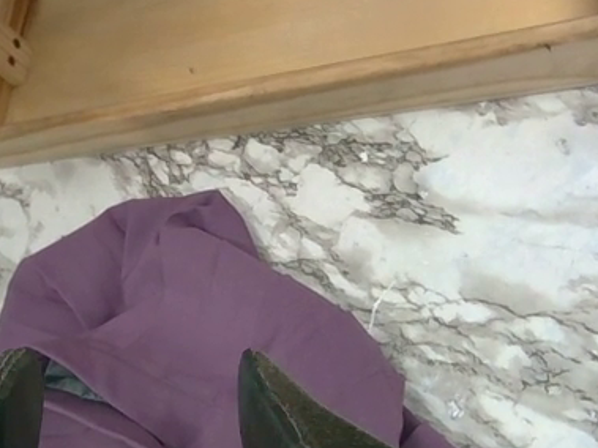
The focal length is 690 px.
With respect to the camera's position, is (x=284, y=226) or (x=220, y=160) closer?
(x=284, y=226)

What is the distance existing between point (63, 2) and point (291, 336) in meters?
0.506

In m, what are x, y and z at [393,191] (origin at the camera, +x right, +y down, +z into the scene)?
(0.064, -0.022, 0.510)

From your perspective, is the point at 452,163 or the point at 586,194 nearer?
the point at 586,194

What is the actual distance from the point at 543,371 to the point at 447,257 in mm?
92

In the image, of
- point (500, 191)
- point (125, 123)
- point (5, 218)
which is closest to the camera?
point (500, 191)

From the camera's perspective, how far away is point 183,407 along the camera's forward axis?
0.406 m

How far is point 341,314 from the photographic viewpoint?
1.424 ft

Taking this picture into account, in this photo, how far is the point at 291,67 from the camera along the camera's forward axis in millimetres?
579

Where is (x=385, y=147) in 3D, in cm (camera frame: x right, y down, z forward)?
(6.0, -5.5, 52.6)

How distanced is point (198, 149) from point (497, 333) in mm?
283

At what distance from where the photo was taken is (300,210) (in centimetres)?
52.9

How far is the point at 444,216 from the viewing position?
0.489m

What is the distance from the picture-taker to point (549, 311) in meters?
0.443

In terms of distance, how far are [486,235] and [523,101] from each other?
0.323ft

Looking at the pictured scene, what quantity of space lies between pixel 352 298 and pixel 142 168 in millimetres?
232

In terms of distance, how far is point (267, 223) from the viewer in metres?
0.535

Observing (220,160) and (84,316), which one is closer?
(84,316)

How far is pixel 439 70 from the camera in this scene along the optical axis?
19.08 inches

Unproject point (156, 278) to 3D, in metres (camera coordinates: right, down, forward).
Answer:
(-0.109, 0.041, 0.513)

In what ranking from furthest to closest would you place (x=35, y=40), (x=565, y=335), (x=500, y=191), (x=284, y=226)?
(x=35, y=40) > (x=284, y=226) > (x=500, y=191) > (x=565, y=335)

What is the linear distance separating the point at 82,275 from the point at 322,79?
236 millimetres

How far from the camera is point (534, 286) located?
17.80 inches
